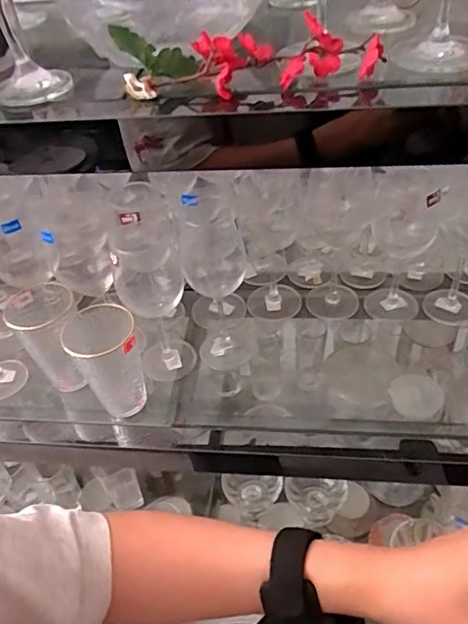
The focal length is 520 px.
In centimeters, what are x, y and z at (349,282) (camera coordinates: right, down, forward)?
(17.5, -4.4, 78.4)

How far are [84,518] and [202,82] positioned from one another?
0.356 meters

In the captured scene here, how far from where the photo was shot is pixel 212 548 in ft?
1.096

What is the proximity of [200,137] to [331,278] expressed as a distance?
0.897 feet

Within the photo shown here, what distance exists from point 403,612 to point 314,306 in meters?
0.517

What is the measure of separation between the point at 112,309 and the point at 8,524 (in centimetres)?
33.0

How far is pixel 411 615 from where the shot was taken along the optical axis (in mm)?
270

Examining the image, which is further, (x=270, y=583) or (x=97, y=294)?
(x=97, y=294)

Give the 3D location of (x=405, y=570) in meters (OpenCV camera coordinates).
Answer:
(0.096, 0.145, 0.285)

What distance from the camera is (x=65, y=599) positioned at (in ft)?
1.022

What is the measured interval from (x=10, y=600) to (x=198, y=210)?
0.555 metres

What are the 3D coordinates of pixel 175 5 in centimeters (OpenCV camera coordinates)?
(-5.8, -30.7, 53.4)

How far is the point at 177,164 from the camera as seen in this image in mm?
691

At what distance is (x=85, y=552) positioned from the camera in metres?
0.342

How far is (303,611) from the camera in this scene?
0.300 meters

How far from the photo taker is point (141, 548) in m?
0.341

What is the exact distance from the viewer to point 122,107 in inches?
18.41

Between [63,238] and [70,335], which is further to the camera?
[63,238]

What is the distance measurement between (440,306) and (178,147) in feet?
1.374

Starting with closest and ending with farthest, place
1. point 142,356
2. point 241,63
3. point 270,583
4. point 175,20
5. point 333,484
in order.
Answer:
point 270,583 < point 241,63 < point 175,20 < point 142,356 < point 333,484

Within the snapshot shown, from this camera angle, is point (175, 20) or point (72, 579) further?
point (175, 20)

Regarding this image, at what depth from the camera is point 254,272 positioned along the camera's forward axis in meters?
0.808

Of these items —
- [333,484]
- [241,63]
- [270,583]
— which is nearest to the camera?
[270,583]
